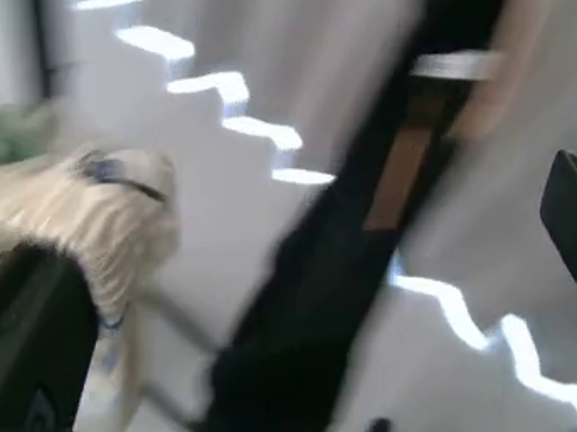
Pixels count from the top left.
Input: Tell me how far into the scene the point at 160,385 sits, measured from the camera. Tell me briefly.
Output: Close to 111.6 centimetres.
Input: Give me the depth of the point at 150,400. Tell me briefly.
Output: Depth: 110.2 centimetres.
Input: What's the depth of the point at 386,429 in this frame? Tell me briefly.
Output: 119.6 centimetres, roughly.
